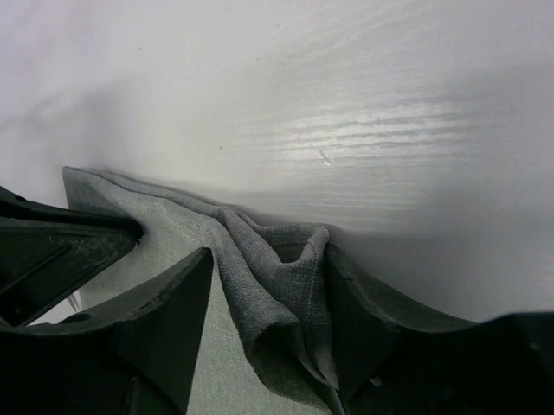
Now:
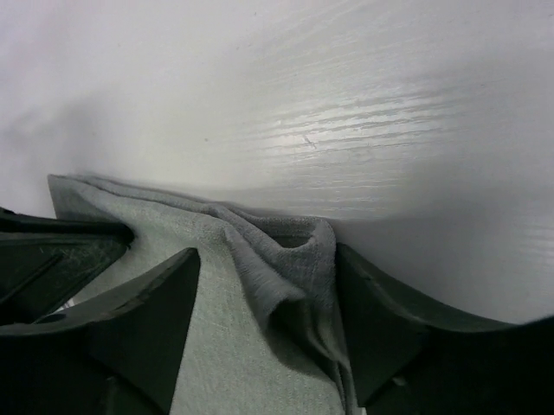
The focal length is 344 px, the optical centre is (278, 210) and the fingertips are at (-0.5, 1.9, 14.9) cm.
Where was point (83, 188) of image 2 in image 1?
[96, 181]
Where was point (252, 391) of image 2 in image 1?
[251, 400]
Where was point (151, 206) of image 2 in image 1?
[161, 203]
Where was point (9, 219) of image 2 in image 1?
[20, 205]
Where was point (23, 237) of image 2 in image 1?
[34, 225]
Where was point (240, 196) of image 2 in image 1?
[251, 203]
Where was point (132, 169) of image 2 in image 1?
[146, 166]
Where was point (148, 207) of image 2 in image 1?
[158, 203]
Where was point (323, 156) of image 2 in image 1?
[338, 173]
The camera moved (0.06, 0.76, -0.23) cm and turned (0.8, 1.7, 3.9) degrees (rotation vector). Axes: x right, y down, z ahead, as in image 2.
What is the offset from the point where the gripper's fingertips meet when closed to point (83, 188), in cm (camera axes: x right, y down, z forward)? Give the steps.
Same point in image 1: (96, 181)
Lens distortion: small
With the camera's turn undone = (96, 181) rotated by (-0.8, -1.7, -3.9) degrees = (81, 198)
Disparity in y = 198 - 188 = 10 px
Pixels from centre = 198 - 210 = -12 px
Depth = (focal length × move down - pixels from centre × move ahead) / disparity = (344 × 0.76 - (-12) × (-0.23)) / 10 = (261.44 - 2.76) / 10 = 258.68 / 10 = 25.9 cm
Right of the camera ≈ -14.9 cm
Down from the camera ≈ -1.7 cm
Offset = (right, down, depth) - fingertips = (-14.9, -1.7, 25.9) - (-0.5, 1.9, 14.9) = (-14.4, -3.6, 11.0) cm
Would the fingertips close on that exact spot? no
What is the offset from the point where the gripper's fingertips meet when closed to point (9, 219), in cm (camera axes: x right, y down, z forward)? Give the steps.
Same point in image 1: (20, 205)
Lens distortion: small
With the camera's turn undone = (20, 205) rotated by (-0.8, -1.7, -3.9) degrees = (4, 228)
Disparity in y = 228 - 219 = 9 px, too small to triangulate
Depth by eye ≈ 21.6 cm
Right of the camera ≈ -17.2 cm
Down from the camera ≈ 0.6 cm
Offset = (right, down, depth) - fingertips = (-17.2, 0.6, 21.6) - (-0.5, 1.9, 14.9) = (-16.7, -1.3, 6.7) cm
Would the fingertips close on that exact spot? no
